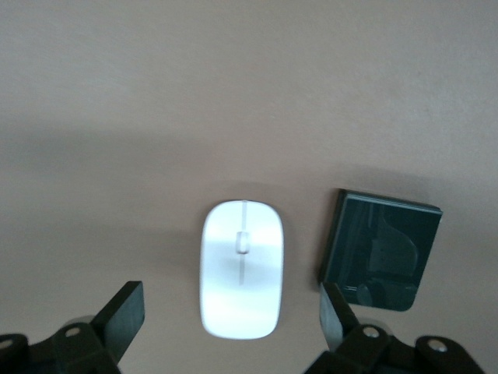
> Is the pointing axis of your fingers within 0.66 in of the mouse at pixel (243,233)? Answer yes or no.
No.
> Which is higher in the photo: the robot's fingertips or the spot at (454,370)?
The robot's fingertips.
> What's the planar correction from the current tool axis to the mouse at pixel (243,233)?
Right: 0.2 in; up: 1.2 in.
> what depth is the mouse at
Around 8.1 in.
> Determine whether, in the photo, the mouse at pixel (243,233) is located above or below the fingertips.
Above.
